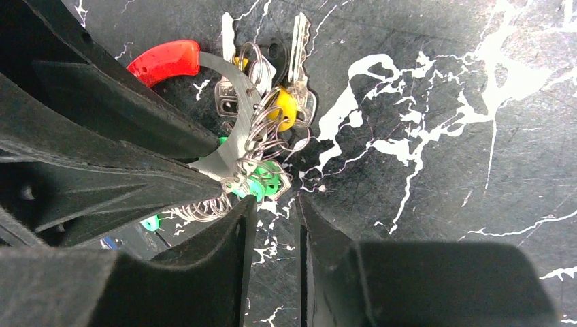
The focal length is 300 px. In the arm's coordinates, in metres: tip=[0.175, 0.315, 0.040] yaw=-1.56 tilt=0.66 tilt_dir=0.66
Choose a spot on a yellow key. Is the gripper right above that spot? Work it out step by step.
Yellow key: pixel (285, 101)
Where the gripper would land: (290, 185)
Error right in the picture ≈ -0.001 m
Error up in the picture ≈ 0.047 m
Picture right, in the arm's axes = (cos(yaw), sin(yaw)) = (cos(-1.56), sin(-1.56)) = (0.011, -1.000)
Picture up, in the arm's axes = (-sin(yaw), cos(yaw)) = (1.000, 0.011)
Move = error right * picture right + error up * picture up = -0.001 * (0.011, -1.000) + 0.047 * (1.000, 0.011) = (0.047, 0.002) m
Goal = tip + move = (0.175, 0.315) + (0.047, 0.002) = (0.222, 0.317) m
Distance to move = sqrt(0.047^2 + 0.002^2) = 0.047 m
Lined up (within 0.02 m)? 0.047 >= 0.02, so no
